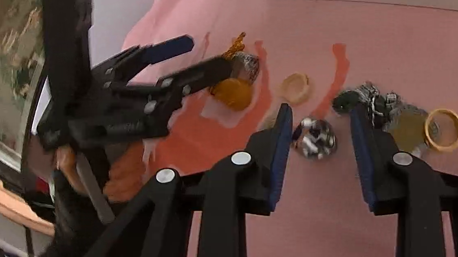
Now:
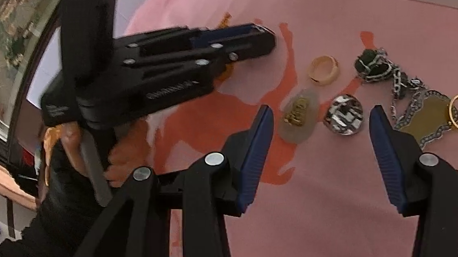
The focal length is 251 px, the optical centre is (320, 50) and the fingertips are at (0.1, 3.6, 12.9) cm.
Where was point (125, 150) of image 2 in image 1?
[123, 166]
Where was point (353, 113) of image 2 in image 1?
[324, 136]
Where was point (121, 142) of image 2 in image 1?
[119, 159]
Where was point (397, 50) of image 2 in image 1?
[371, 62]
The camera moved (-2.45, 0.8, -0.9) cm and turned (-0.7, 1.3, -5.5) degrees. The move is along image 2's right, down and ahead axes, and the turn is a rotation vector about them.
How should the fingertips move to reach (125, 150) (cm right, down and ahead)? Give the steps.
Match in image 1: (123, 166)
Lens distortion: too large to triangulate
Depth by eye: about 13.1 cm
Right of the camera: about -14.2 cm
Down from the camera: about 7.3 cm
From the fingertips = (right, down, depth) - fingertips = (-14.2, 7.3, 13.1) - (0.1, 3.6, 12.9) = (-14.3, 3.7, 0.2) cm
Between the fingers? no
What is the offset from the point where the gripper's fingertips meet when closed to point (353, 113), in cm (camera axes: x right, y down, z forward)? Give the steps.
Match in image 1: (324, 136)
Lens distortion: small
Without the rotation = (324, 136) rotated by (0.7, -1.3, 5.5) degrees = (310, 132)
Shift in x = 310 - 353 = -43 px
Pixels from centre = 310 - 320 = -10 px
Depth = (focal length * move right - pixels from centre * move ahead) / shift = (251 * (-2.45) - (-10) * (-0.9)) / (-43) = (-614.95 - 9) / (-43) = -623.95 / (-43) = 14.5 cm
Right of the camera: about 2.0 cm
Down from the camera: about 3.8 cm
From the fingertips = (right, down, depth) - fingertips = (2.0, 3.8, 14.5) - (0.1, 3.6, 12.9) = (1.9, 0.2, 1.6) cm
Between the fingers? maybe
